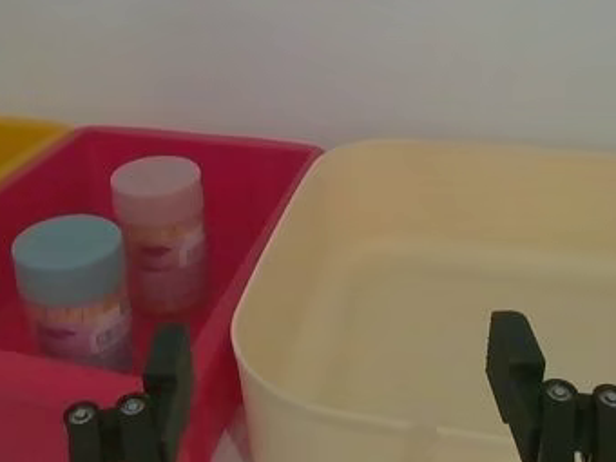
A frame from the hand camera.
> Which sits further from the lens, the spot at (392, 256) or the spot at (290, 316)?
The spot at (392, 256)
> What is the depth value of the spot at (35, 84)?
57 cm
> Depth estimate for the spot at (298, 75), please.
52 cm
